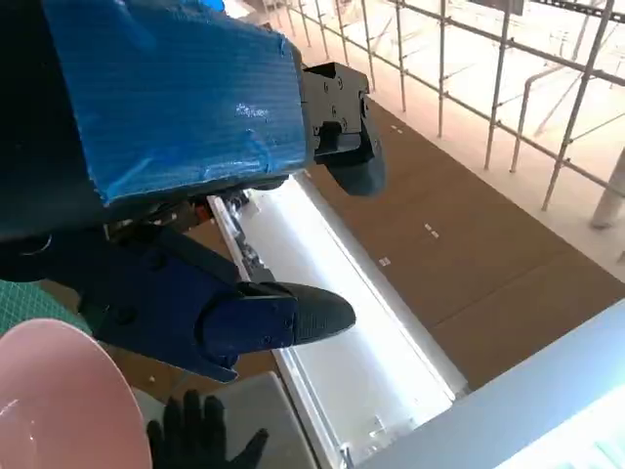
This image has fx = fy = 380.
How far away from the viewer does the spot at (x=413, y=118) sit in metres? Answer: The spot at (x=413, y=118) sits about 3.14 m away.
Report the depth value at the spot at (x=434, y=333). Give it in metres. Answer: 1.71 m or so.
Checking: how far is the spot at (x=521, y=269) from my camera right now in metres? Answer: I'd say 1.78 m.
Report the depth value at the spot at (x=344, y=422). Give it in metres. Answer: I'd estimate 1.81 m.
How far is the spot at (x=457, y=265) from where the picture was taken in metres? Answer: Maybe 1.88 m.
What is the depth value of the spot at (x=460, y=358) in metres? Answer: Close to 1.61 m.
Can you tell how far the spot at (x=357, y=405) is from the camera in metres? Answer: Maybe 1.84 m.
